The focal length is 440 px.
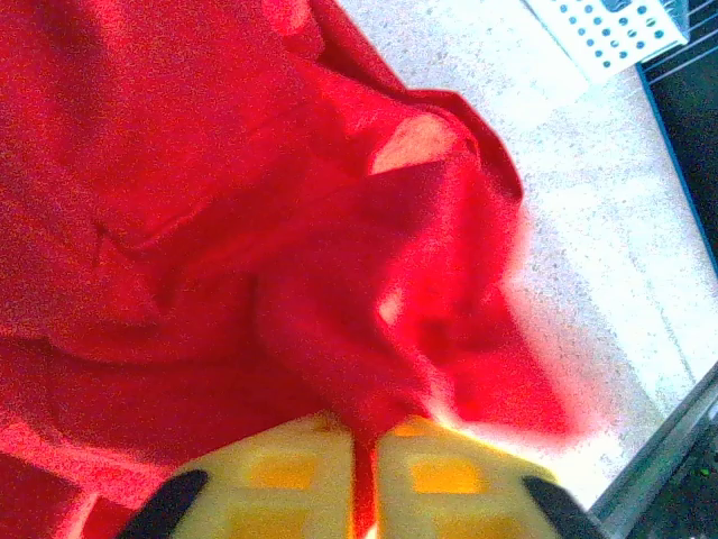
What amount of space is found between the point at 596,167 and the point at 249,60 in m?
0.382

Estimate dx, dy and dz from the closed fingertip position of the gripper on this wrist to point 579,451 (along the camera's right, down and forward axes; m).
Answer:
(0.145, 0.087, 0.193)

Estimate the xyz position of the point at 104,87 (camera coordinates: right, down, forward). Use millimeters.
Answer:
(-66, -47, 113)

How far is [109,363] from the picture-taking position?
0.376ft

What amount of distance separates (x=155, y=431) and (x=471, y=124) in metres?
0.233

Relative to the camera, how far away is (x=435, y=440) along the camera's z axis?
7.4 centimetres

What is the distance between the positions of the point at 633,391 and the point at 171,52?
387 millimetres

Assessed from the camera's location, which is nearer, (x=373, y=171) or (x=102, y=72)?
(x=102, y=72)

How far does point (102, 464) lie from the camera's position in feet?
0.355

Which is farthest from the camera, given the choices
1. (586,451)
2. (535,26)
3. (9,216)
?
(535,26)

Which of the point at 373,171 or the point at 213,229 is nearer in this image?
the point at 213,229

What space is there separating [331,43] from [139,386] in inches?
7.37

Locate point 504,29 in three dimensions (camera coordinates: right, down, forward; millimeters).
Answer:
(126, -207, 375)

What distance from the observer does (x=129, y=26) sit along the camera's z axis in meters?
0.114

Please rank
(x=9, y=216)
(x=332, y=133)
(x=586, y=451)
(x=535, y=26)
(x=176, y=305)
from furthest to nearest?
(x=535, y=26)
(x=586, y=451)
(x=332, y=133)
(x=176, y=305)
(x=9, y=216)

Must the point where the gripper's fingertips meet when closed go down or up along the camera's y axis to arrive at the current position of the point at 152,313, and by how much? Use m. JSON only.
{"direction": "up", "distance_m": 0.022}

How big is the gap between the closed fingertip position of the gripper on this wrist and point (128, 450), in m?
0.062

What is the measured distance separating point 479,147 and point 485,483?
0.228 metres

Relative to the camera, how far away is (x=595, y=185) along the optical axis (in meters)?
0.398

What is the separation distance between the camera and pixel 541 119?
0.371 metres

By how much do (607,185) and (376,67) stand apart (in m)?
0.290

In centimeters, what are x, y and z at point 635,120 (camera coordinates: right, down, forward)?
(32.0, -17.1, 50.0)

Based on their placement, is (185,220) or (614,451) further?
(614,451)

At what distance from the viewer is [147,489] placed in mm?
112

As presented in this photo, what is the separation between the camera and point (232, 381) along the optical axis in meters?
0.122

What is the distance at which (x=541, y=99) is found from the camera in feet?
1.247

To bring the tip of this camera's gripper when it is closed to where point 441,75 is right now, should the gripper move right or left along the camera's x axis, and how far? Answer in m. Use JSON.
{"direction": "right", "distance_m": 0.057}
